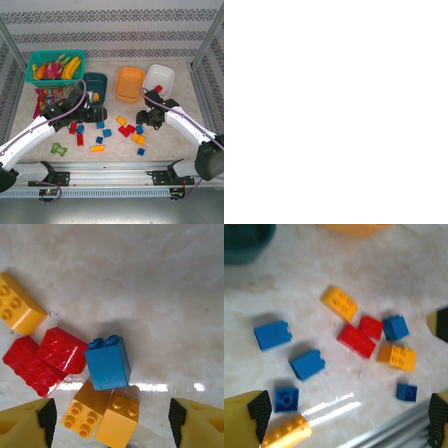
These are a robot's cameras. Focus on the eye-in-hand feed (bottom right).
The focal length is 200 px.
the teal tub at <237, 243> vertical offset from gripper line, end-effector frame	Up: 6.1 cm
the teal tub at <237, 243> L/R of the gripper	Left
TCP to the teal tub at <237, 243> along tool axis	22.8 cm
